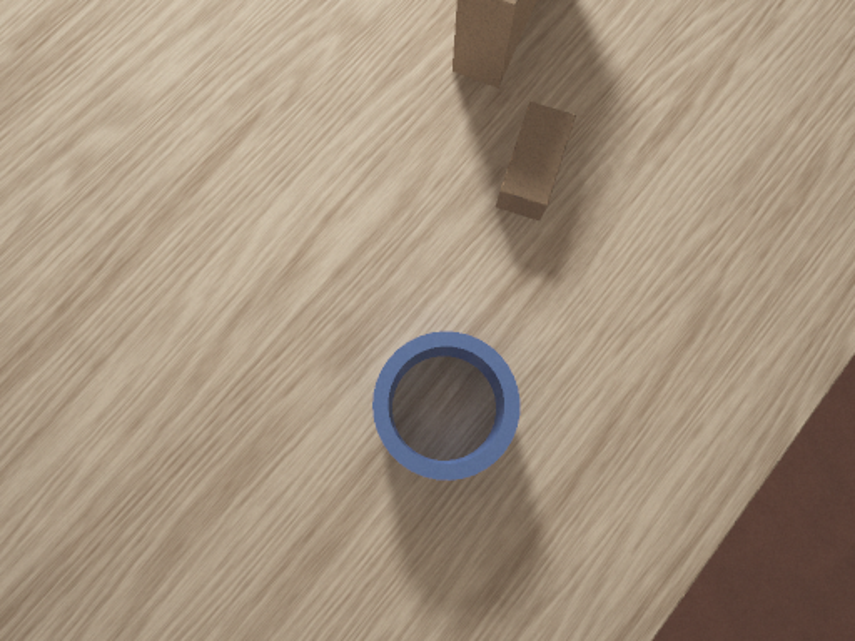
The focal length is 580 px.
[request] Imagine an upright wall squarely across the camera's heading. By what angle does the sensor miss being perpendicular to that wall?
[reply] ~11°
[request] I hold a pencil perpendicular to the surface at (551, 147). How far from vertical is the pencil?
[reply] ~0°
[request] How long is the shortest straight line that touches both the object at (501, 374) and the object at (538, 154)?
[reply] ~11.2 cm
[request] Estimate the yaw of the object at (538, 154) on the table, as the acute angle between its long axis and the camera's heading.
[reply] ~18°
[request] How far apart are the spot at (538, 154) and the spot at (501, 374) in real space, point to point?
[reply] ~17.0 cm
